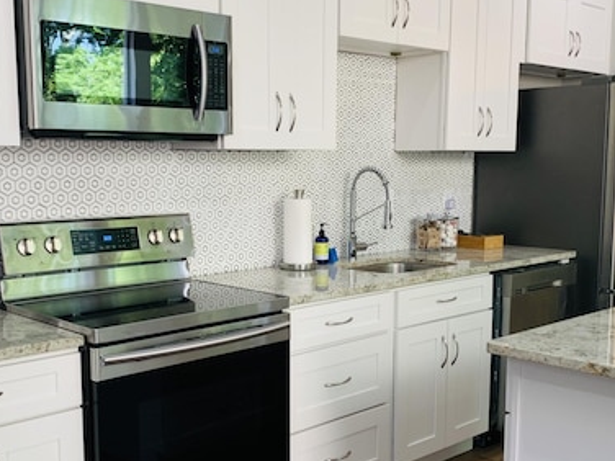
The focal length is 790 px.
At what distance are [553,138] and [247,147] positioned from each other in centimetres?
194

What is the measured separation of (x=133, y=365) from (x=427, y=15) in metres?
2.19

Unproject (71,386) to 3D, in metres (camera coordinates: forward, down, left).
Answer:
(2.13, 0.43, 0.65)

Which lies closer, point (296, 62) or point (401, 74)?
point (296, 62)

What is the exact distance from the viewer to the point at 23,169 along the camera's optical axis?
2.62 m

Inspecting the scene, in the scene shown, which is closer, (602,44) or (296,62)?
(296,62)

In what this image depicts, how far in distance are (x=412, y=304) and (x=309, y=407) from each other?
664 mm

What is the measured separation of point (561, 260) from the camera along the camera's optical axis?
4016 mm

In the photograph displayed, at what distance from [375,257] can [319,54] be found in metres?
1.10

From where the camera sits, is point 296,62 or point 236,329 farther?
point 296,62

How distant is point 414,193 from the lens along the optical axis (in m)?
4.14

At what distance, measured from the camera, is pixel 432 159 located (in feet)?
13.9

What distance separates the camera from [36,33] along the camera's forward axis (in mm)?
2291

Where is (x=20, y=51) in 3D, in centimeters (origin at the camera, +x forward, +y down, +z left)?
(231, -52, 83)

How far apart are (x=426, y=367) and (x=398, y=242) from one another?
2.97ft

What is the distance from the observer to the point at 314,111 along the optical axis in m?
3.17

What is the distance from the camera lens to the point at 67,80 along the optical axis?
7.78 ft

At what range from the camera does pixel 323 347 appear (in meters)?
2.86

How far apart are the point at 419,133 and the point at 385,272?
714 millimetres

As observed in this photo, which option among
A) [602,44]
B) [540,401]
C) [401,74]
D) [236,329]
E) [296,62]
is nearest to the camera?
[540,401]

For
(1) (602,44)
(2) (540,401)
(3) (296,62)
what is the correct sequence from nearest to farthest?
(2) (540,401) < (3) (296,62) < (1) (602,44)

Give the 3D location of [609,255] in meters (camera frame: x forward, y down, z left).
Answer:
(4.02, 0.13, -1.51)

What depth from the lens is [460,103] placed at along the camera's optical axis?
3.82m
